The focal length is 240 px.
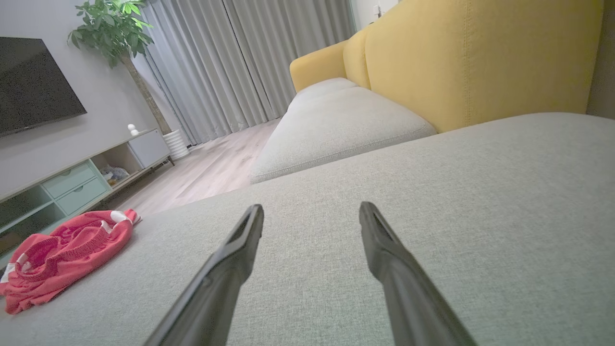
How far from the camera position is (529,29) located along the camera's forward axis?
1.445ft

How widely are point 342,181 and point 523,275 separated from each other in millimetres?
238

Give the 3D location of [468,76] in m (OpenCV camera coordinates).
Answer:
(0.353, -0.255, 0.511)

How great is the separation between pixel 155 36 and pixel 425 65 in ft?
13.617

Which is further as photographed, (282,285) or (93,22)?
(93,22)

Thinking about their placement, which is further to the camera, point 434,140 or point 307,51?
point 307,51

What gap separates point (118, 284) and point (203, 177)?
6.354ft

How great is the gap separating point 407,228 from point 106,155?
3222 millimetres

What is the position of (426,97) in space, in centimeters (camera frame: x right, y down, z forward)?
(34.8, -27.8, 68.7)

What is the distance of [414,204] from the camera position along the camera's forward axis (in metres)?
0.270

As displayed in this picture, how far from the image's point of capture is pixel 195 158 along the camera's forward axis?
301.9cm

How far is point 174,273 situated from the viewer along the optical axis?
30.3 cm

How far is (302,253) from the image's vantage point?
0.847 ft

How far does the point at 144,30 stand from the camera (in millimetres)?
3191

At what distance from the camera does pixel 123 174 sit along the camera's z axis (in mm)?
2461

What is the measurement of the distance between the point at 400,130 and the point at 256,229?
24.35 inches

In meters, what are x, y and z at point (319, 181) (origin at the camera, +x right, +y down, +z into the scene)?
(0.020, -0.018, 0.398)

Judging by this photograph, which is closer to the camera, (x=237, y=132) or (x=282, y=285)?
(x=282, y=285)

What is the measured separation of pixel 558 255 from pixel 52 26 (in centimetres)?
390.0

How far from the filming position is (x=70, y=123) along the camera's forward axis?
222.3 cm

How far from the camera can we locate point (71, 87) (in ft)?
7.563

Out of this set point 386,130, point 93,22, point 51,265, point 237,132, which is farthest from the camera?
point 237,132

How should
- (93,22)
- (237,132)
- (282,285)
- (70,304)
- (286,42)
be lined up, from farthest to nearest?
1. (237,132)
2. (286,42)
3. (93,22)
4. (70,304)
5. (282,285)
